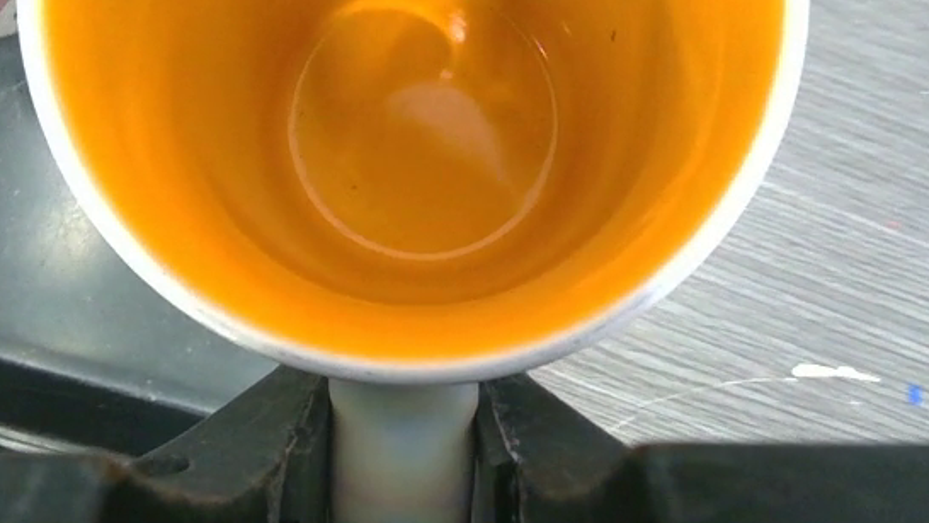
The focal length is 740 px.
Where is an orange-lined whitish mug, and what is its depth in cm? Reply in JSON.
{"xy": [416, 46], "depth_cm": 16.0}
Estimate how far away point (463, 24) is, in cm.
15.9
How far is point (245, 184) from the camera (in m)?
0.13
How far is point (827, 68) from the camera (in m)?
0.22
